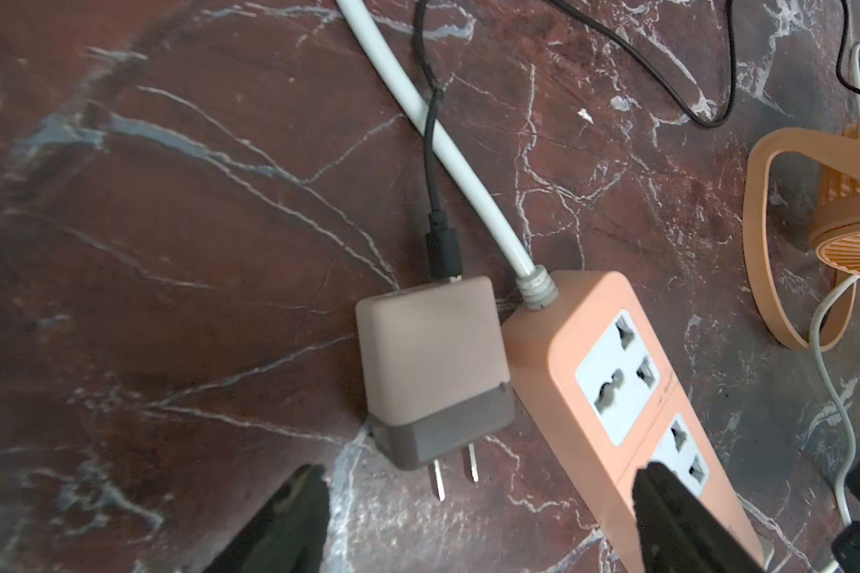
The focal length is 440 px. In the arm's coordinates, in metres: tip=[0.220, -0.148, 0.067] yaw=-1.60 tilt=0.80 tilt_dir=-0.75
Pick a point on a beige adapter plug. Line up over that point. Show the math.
Beige adapter plug: at (430, 336)
Spot straight below the gripper: (414, 438)
Gap right in the picture ≈ 0.005 m
Gap up in the picture ≈ 0.025 m
Picture right, in the arm's axes = (cos(yaw), sin(yaw)) = (cos(-1.60), sin(-1.60)) = (-0.029, -1.000)
Picture up, in the arm's axes = (-sin(yaw), cos(yaw)) = (1.000, -0.029)
Move = gap right × picture right + gap up × picture up = 0.005 × (-0.029, -1.000) + 0.025 × (1.000, -0.029) = (0.025, -0.006) m
Goal = tip + move = (0.220, -0.148) + (0.025, -0.006) = (0.245, -0.154) m
Length of the move = √(0.025² + (-0.006)²) = 0.026 m
Lined up to begin with (within 0.02 m)? 0.026 ≥ 0.02, so no
